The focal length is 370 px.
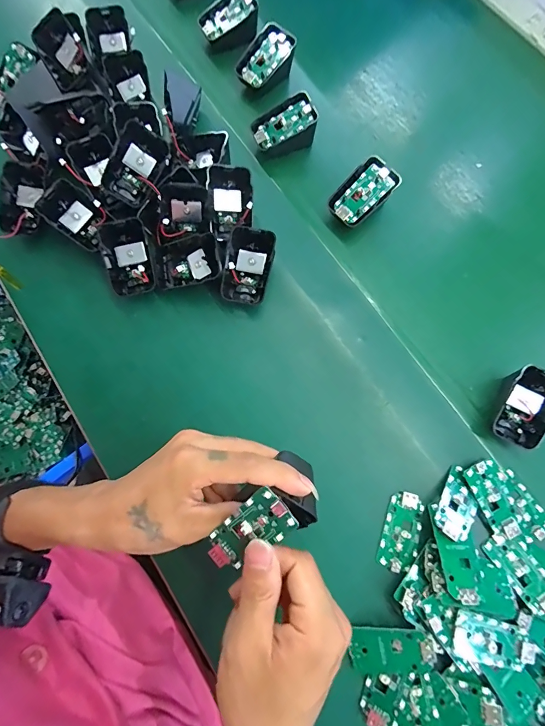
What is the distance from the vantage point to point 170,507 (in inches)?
9.21

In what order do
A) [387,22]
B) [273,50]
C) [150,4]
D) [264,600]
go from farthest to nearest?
[387,22] > [150,4] > [273,50] > [264,600]

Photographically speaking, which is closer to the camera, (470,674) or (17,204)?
(470,674)

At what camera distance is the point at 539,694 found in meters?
0.286

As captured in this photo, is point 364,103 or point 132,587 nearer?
point 132,587

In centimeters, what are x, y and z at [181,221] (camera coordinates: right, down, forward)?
(-9.0, -14.0, 36.6)

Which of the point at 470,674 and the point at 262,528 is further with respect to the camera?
the point at 470,674

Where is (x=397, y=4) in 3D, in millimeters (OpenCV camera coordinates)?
(212, -608, 625)

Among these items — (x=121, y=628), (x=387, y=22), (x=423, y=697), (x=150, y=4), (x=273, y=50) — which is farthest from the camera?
(x=387, y=22)

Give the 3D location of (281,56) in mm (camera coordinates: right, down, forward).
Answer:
(11, -359, 431)

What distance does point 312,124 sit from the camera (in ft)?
1.289

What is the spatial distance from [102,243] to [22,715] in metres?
0.379

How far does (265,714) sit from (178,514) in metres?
0.113

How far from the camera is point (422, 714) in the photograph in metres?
0.278

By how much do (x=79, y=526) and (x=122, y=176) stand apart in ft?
1.045

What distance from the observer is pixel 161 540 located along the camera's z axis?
238mm

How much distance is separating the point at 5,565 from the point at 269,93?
1.761 ft

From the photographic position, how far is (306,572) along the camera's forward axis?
0.723 ft

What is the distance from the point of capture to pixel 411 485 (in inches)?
12.84

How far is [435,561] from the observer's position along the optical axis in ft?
0.978

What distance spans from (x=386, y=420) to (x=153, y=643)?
310mm

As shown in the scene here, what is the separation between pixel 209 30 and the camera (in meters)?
0.442

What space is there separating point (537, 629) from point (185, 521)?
0.968 ft
